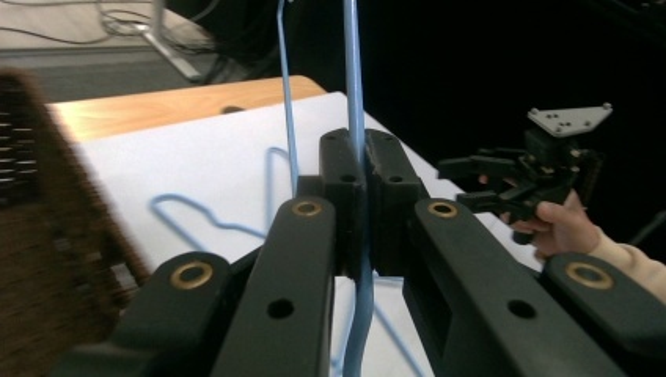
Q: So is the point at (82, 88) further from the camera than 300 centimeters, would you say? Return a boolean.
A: False
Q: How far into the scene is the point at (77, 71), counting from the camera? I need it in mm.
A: ~1438 millimeters.
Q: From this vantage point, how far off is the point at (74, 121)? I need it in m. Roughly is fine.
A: ~0.41 meters.
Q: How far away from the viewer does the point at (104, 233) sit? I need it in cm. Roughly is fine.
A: ~21 centimeters.
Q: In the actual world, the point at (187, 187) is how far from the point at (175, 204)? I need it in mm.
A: ~29 millimeters.
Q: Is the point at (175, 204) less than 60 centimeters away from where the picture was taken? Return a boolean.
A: True
